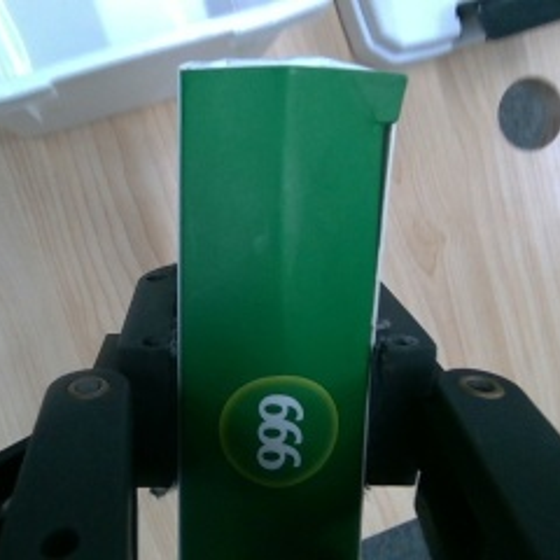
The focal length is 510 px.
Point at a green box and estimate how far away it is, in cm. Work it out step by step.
Position in the image: (285, 122)
Opposite edges: (180, 310), (374, 310)
Size in the image = 374 − 180 = 194 px
Actual size ≈ 2.7 cm
Depth = focal length × actual size ÷ size in the image = 510 × 2.7 ÷ 194 = 7.1 cm
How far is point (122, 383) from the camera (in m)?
0.075
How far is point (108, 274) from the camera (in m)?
0.322
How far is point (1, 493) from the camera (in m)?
0.070
